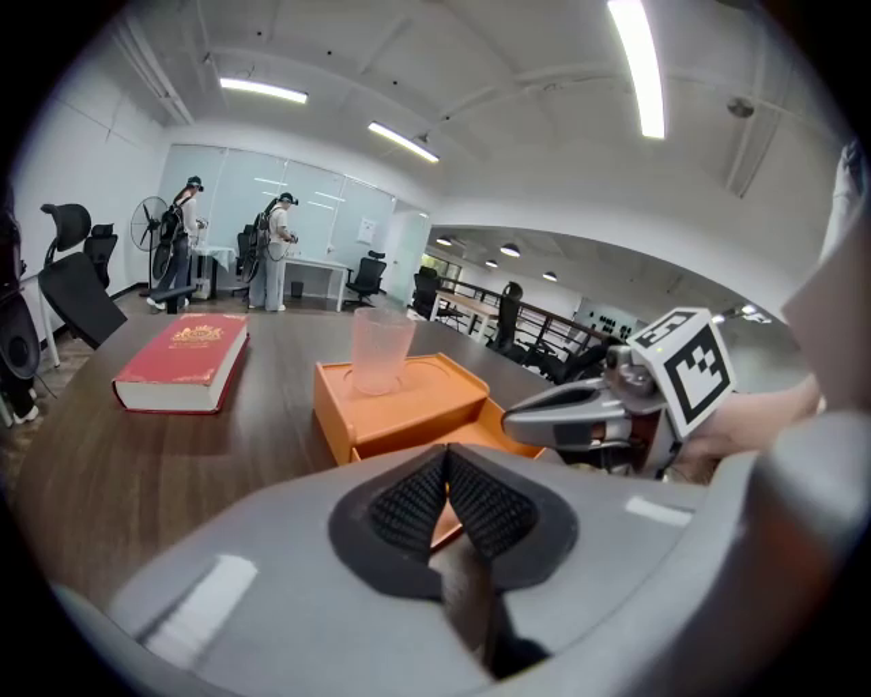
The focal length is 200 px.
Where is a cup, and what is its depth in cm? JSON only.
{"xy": [383, 332], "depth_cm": 21.5}
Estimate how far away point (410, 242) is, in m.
4.27
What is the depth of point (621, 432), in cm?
11.4
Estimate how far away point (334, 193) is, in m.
2.71
